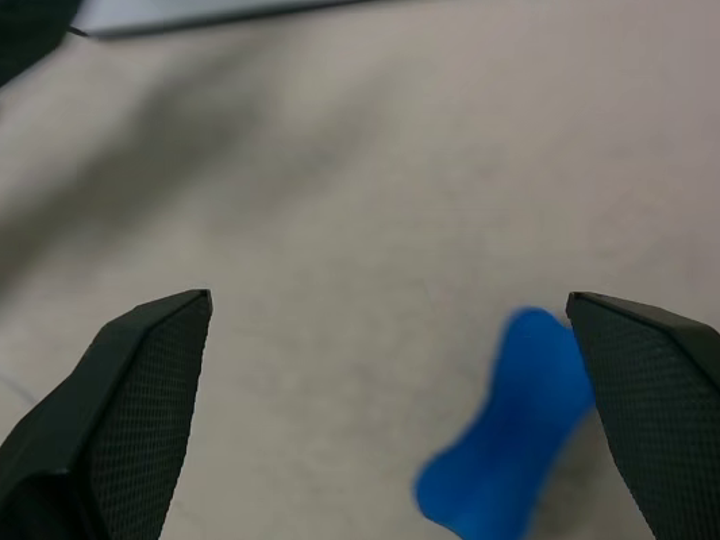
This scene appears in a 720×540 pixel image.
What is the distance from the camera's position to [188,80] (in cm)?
27.1

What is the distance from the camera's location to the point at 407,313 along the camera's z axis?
18.4 centimetres

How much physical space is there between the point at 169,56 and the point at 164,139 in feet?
0.198

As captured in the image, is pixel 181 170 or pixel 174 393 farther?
pixel 181 170

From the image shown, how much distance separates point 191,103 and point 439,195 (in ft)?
0.464

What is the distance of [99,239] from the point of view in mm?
237

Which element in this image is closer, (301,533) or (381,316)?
(301,533)

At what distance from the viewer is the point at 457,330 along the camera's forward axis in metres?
0.177

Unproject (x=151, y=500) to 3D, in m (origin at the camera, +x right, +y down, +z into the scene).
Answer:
(-0.028, 0.031, 0.072)

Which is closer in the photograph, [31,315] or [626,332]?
[626,332]

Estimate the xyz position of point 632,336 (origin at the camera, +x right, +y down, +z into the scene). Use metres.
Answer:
(0.042, 0.010, 0.085)

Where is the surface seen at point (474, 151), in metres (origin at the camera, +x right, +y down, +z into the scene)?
(0.045, -0.047, 0.210)

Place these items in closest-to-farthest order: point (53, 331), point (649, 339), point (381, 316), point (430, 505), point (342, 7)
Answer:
point (649, 339), point (430, 505), point (381, 316), point (53, 331), point (342, 7)

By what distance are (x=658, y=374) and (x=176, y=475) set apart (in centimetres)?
7.3

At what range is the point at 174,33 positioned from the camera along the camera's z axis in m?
0.288

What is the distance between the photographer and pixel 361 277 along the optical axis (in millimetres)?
195

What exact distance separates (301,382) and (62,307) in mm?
121

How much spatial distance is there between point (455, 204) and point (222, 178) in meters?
0.104

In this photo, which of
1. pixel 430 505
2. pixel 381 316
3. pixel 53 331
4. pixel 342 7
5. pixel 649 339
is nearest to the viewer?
pixel 649 339

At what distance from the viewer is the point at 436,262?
0.191 meters

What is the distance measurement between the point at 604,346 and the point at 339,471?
0.320 ft

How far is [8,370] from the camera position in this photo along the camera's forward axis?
0.714ft

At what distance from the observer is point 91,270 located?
9.05 inches
